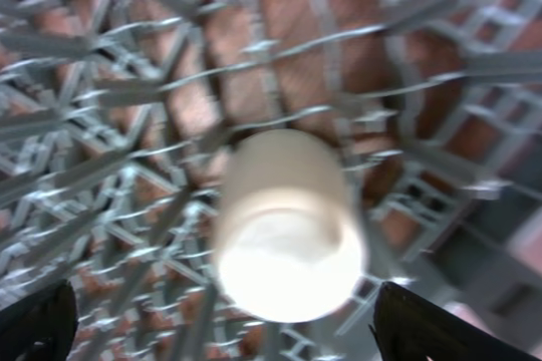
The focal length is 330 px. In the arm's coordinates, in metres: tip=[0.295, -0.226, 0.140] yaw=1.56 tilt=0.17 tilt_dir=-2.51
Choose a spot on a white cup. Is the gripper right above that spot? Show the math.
White cup: at (287, 226)
Going straight down, the gripper lands at: (236, 225)
Offset right in the image ≈ 0.022 m
Offset up in the image ≈ 0.001 m
Image right, in the arm's axes = (cos(yaw), sin(yaw)) = (cos(1.56), sin(1.56)) = (0.011, 1.000)
Image up, in the arm's axes = (-sin(yaw), cos(yaw)) = (-1.000, 0.011)
Move = offset right × image right + offset up × image up = 0.022 × (0.011, 1.000) + 0.001 × (-1.000, 0.011) = (-0.001, 0.022) m
Target = tip + move = (0.295, -0.226) + (-0.001, 0.022) = (0.294, -0.204) m
Length of the move = √((-0.001)² + 0.022²) = 0.022 m
Lined up (within 0.02 m)? 0.022 ≥ 0.02, so no
